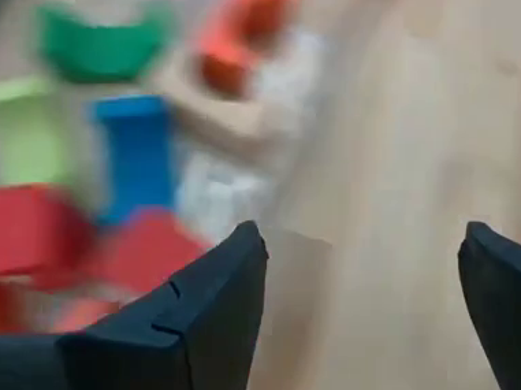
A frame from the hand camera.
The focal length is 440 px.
Q1. my fingertips and the light green block near (17, 110): how far apart? Answer in centimeters.
A1. I estimate 17.3 centimeters.

